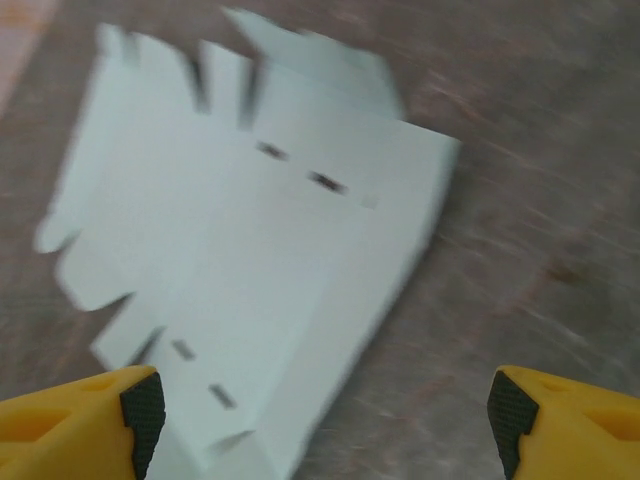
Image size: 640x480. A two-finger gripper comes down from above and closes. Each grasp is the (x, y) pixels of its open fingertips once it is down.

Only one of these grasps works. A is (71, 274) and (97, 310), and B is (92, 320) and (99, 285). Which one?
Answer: B

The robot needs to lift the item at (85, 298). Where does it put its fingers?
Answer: [[75, 317], [93, 265]]

